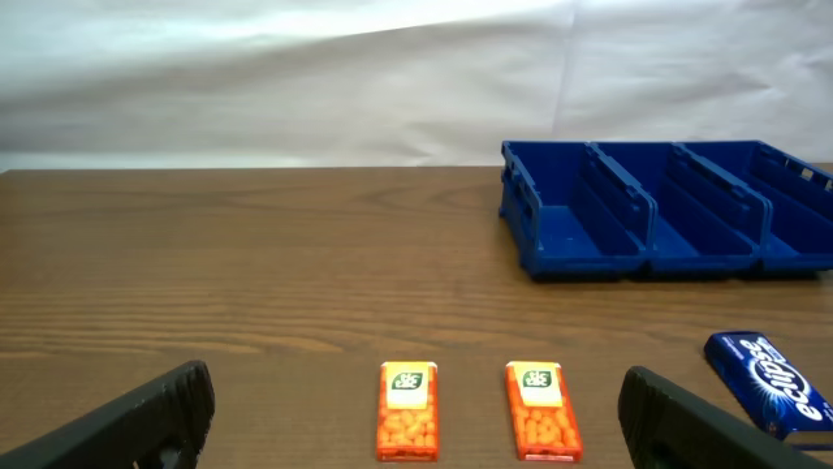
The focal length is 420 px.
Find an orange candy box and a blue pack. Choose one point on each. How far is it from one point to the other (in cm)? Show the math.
Orange candy box: pixel (548, 440), depth ≈ 24.5 cm
Blue pack: pixel (790, 412), depth ≈ 25.0 cm
Offset in the image plane ≈ 14.7 cm
Depth offset = 25.0 − 24.5 = 0.5 cm
Total distance = √(offset in the image plane² + depth offset²) = √(14.7² + 0.5²) = 14.7 cm
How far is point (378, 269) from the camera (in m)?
0.407
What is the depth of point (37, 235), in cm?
45.4
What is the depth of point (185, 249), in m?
0.431
